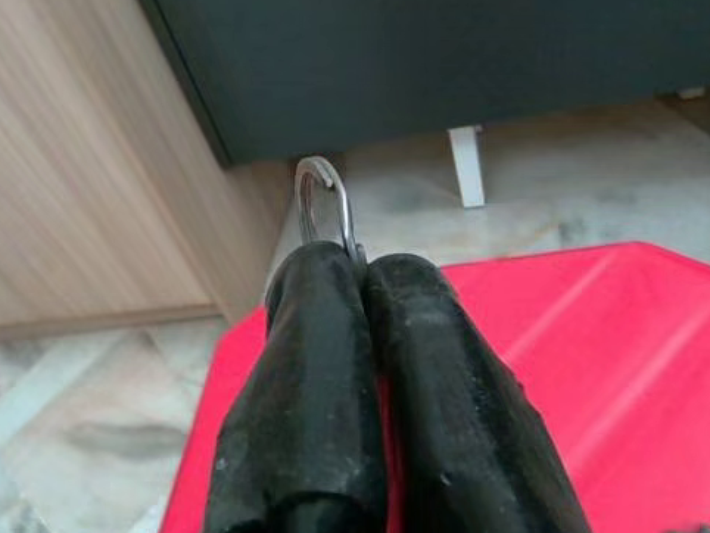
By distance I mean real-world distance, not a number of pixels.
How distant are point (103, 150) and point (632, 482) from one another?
68.6cm

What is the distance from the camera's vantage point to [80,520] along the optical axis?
2.612ft

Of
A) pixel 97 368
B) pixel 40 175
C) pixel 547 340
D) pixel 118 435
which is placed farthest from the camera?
pixel 97 368

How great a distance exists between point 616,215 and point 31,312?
3.140 ft

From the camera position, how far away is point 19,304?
0.965 m

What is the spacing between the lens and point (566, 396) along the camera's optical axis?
0.230 metres

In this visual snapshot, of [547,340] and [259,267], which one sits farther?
[259,267]

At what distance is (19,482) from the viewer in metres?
0.871

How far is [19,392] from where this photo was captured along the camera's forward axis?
1.012 meters

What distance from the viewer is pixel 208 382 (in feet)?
0.999

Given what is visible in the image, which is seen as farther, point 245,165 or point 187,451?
point 245,165

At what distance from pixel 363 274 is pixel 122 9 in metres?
0.772

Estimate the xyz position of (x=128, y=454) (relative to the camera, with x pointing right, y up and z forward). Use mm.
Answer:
(-325, -270, 851)

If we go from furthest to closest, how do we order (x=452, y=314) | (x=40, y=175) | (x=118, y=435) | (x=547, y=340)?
(x=118, y=435) → (x=40, y=175) → (x=547, y=340) → (x=452, y=314)

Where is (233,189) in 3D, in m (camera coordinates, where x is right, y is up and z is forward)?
(-0.195, 0.123, 0.955)

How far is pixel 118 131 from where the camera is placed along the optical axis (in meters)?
0.704

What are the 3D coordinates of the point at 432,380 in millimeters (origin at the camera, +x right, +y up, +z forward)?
(8, -12, 62)

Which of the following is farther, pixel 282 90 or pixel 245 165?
pixel 245 165

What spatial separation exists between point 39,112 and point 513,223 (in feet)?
2.311

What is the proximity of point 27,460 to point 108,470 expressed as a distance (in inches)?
6.18

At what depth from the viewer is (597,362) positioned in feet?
0.780

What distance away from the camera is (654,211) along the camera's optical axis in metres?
0.921

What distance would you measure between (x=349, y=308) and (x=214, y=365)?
0.254 metres
